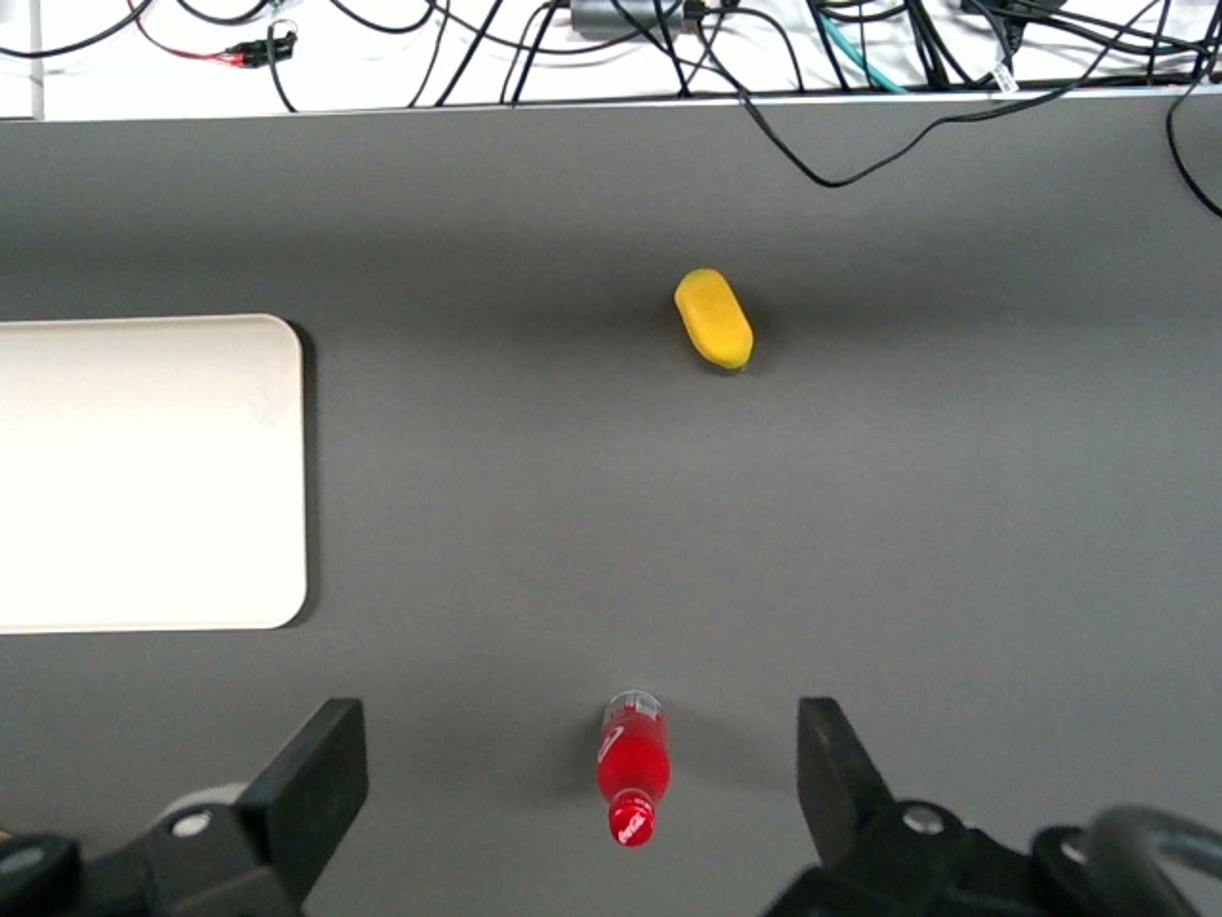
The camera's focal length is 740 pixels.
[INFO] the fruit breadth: 1.8 inches
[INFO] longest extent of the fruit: 3.5 inches
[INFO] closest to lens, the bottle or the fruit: The bottle
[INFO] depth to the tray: 24.8 inches
